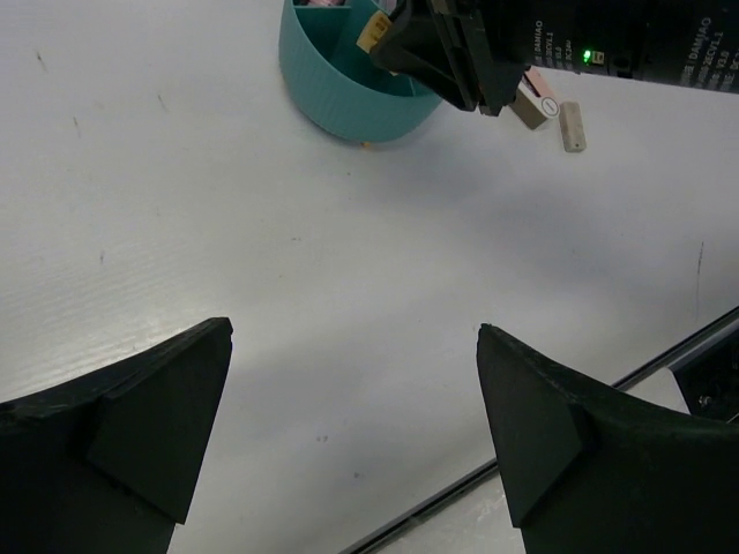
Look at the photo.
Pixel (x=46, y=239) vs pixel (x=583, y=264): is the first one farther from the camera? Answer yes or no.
No.

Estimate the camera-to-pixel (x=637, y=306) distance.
47.8 cm.

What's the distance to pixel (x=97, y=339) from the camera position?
31.5 cm.

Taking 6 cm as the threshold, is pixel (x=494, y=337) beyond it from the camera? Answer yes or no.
Yes.

